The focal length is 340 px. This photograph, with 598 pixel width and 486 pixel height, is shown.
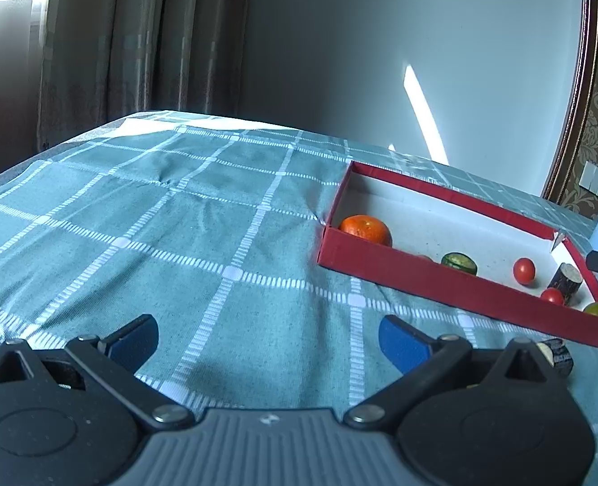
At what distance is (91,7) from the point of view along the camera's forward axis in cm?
54.2

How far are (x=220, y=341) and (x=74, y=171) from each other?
0.913 ft

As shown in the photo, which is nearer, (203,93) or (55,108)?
(55,108)

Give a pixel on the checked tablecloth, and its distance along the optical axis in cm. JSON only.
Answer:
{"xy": [189, 239], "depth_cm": 25.1}

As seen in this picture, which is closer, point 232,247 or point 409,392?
point 409,392

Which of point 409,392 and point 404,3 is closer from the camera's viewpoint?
point 409,392

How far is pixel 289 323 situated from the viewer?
7.71 inches

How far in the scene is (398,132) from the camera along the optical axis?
1106mm

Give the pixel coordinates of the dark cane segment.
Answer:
(565,278)

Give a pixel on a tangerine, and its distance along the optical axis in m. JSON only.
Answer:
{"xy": [367, 230], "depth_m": 0.248}

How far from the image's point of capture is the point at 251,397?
0.485 ft

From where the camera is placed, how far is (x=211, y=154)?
0.42 metres

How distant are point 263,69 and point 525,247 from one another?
112.1cm

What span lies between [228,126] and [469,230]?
43.8 centimetres

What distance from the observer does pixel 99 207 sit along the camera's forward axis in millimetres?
261

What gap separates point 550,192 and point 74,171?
1.23 meters

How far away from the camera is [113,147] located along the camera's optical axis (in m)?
0.40

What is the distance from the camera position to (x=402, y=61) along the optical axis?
3.240 ft

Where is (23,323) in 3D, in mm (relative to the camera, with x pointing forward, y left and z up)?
(139, 155, -48)

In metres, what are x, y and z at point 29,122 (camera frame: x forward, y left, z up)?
(0.525, 0.589, 0.268)
